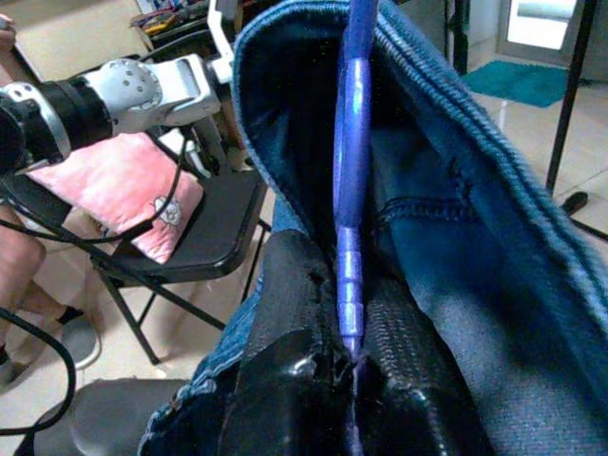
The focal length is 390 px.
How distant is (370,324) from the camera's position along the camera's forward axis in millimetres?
62

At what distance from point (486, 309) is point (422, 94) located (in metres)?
0.051

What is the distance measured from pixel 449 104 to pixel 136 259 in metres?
0.936

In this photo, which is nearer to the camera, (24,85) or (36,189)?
(24,85)

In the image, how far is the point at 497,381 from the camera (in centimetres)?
8.9

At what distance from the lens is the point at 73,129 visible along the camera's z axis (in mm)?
304

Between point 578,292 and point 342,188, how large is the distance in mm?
40

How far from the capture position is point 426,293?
0.087 metres

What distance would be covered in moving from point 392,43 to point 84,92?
1.052 ft

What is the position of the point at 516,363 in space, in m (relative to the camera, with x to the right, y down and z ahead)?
(0.048, 0.031, 0.085)

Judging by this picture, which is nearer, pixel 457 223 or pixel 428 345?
pixel 428 345

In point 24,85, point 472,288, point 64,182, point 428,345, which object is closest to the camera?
point 428,345

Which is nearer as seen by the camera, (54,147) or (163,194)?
(54,147)

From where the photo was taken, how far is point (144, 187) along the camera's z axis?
0.852 meters

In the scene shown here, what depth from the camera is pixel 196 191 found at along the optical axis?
96.3 centimetres

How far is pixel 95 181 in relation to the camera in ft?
2.681

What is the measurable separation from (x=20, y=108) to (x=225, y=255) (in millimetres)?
595

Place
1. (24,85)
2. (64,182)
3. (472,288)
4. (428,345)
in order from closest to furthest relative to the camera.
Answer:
(428,345)
(472,288)
(24,85)
(64,182)

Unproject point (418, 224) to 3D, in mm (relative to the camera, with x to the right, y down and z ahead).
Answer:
(29, 0, 96)

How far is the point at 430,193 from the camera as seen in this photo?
0.095 meters

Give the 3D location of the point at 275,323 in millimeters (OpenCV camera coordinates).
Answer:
(-4, 16, 62)

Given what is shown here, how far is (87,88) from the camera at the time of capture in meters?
0.311

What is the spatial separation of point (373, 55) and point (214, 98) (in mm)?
313
